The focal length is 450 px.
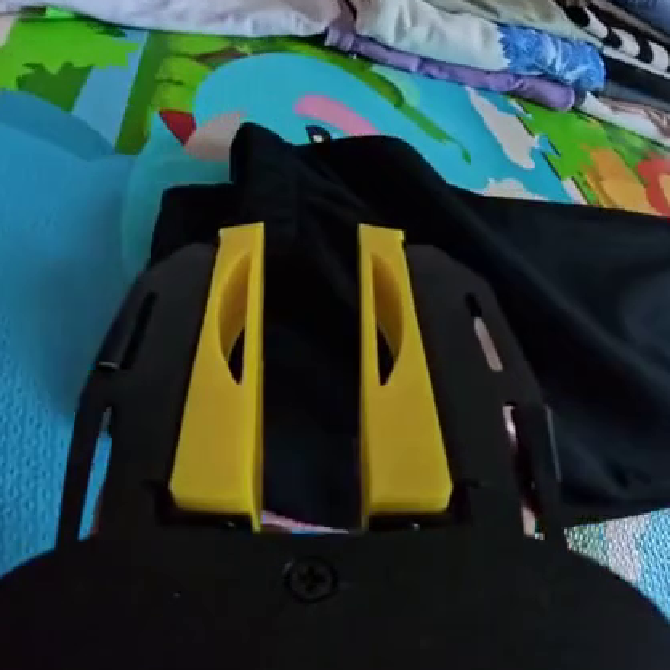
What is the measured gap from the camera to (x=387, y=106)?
406 mm

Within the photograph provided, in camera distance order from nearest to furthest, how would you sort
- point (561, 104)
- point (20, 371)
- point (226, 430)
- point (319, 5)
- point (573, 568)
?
point (573, 568) → point (226, 430) → point (20, 371) → point (319, 5) → point (561, 104)

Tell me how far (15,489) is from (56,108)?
27.5 centimetres

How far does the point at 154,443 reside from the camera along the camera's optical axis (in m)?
0.07

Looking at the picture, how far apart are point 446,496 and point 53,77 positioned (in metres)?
0.41

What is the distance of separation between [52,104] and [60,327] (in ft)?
0.65

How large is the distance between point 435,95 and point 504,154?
106 millimetres

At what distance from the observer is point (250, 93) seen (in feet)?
1.16

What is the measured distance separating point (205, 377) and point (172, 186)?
24.2cm

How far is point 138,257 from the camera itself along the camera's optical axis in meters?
0.25

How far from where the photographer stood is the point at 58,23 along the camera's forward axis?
322mm

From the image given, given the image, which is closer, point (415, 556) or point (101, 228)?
point (415, 556)

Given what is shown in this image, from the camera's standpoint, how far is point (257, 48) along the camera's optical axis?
0.39 meters

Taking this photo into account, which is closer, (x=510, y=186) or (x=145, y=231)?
(x=145, y=231)

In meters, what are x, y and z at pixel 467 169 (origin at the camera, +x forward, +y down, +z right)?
(0.396, -0.152, 0.127)

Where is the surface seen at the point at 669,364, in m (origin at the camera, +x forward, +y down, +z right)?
(0.323, 0.040, 0.277)

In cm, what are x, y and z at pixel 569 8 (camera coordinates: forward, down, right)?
(44.8, -41.4, 32.8)

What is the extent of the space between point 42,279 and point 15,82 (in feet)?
0.67

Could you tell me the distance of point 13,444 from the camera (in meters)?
0.18

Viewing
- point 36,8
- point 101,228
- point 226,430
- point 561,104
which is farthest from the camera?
point 561,104

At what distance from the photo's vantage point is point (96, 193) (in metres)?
0.26

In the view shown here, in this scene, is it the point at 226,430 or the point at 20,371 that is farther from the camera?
the point at 20,371

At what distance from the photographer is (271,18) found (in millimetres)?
393
